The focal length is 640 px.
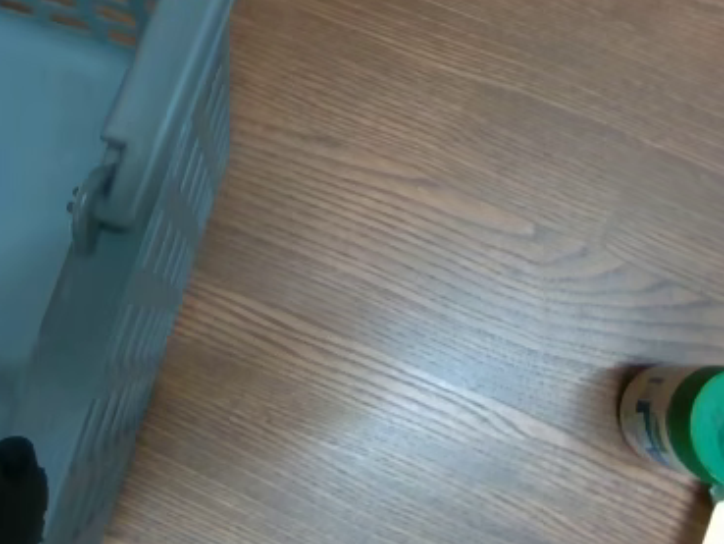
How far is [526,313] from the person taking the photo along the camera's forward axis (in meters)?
0.433

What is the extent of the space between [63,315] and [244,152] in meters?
0.298

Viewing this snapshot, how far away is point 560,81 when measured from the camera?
1.500 ft

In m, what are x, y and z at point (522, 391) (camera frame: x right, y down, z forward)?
(0.107, 0.079, 0.426)

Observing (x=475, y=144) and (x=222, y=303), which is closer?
(x=222, y=303)

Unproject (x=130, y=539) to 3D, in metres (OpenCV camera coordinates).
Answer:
(-0.143, 0.165, 0.396)

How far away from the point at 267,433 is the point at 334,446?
0.143 feet

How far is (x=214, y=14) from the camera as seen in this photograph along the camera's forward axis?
152 millimetres

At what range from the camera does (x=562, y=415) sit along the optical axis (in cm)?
42.6

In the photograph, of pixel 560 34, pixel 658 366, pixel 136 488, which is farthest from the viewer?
pixel 560 34

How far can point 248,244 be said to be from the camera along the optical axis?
0.425 m

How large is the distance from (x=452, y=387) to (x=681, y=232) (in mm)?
198

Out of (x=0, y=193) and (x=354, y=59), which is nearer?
(x=0, y=193)

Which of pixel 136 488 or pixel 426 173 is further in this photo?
pixel 426 173

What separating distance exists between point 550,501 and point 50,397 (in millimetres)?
353

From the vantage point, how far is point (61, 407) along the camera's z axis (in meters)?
0.151

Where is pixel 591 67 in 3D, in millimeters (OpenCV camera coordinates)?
(168, -149, 460)

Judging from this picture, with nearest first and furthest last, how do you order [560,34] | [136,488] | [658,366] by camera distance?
1. [136,488]
2. [658,366]
3. [560,34]

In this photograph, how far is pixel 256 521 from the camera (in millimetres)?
403

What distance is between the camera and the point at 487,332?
42.9 centimetres

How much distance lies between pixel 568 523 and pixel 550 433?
0.190ft

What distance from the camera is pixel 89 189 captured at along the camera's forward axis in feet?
0.468

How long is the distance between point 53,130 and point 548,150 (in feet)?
1.104
